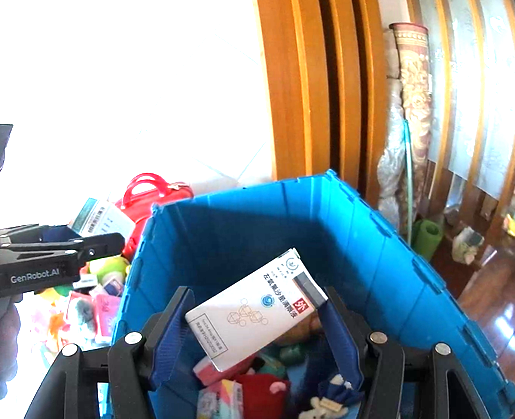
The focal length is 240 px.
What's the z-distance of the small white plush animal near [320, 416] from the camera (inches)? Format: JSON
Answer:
{"estimate_in": 9.5}
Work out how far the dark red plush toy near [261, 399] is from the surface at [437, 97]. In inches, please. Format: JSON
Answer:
{"estimate_in": 55.6}
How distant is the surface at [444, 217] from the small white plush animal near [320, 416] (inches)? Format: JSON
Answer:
{"estimate_in": 54.3}
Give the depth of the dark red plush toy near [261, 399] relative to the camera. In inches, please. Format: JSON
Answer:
{"estimate_in": 11.4}
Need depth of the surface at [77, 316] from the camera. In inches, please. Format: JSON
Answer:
{"estimate_in": 15.4}
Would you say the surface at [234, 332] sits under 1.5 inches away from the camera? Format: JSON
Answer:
{"estimate": false}
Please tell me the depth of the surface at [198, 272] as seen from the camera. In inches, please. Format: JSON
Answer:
{"estimate_in": 22.7}
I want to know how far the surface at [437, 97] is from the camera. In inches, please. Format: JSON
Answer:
{"estimate_in": 33.6}
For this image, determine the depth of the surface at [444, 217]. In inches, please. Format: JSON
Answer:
{"estimate_in": 43.4}
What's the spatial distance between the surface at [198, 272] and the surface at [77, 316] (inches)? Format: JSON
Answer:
{"estimate_in": 13.4}
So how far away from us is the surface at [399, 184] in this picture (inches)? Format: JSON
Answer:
{"estimate_in": 39.8}
